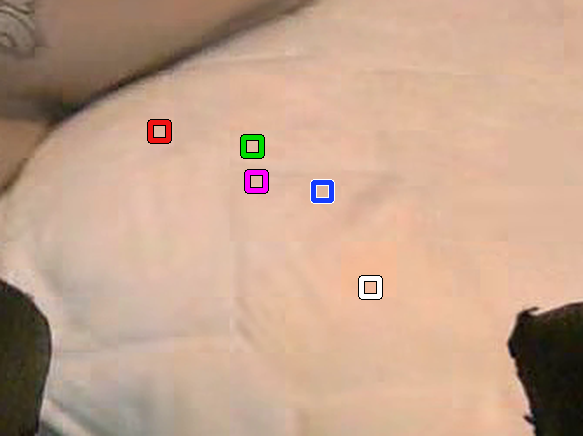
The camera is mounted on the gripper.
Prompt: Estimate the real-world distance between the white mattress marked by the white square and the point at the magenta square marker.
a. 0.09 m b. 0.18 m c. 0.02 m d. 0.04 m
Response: a.

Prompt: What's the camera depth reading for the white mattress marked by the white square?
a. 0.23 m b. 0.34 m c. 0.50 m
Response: b.

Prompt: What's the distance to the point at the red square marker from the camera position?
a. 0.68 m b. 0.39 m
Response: b.

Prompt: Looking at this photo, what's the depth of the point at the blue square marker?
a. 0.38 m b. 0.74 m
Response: a.

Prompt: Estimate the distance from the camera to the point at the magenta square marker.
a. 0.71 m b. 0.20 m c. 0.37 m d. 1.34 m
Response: c.

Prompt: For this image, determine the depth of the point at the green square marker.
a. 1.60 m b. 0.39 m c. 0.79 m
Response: b.

